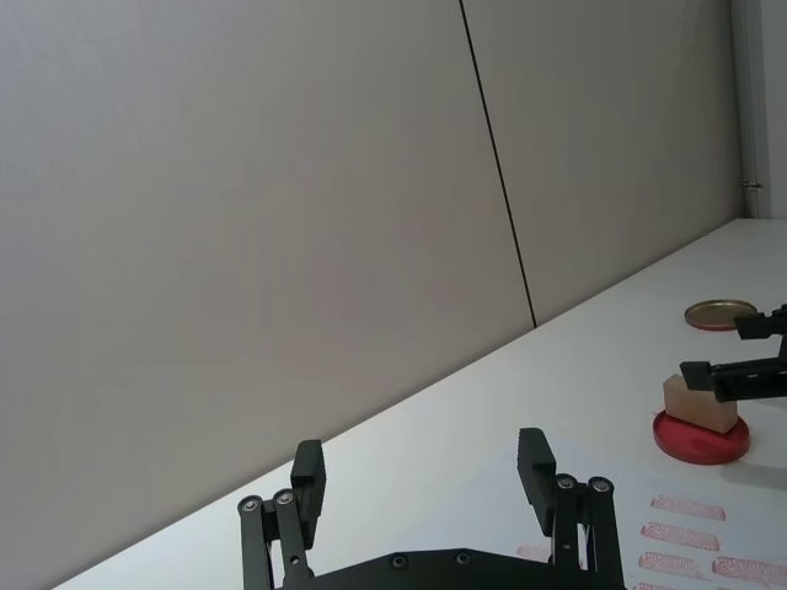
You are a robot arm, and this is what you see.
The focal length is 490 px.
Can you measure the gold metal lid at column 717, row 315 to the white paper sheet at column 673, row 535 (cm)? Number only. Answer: 30.8
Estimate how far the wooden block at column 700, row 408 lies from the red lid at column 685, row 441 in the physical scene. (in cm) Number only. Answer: 2.7
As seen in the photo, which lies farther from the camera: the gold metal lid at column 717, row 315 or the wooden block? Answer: gold metal lid
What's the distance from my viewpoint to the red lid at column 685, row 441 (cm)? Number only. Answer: 35.6
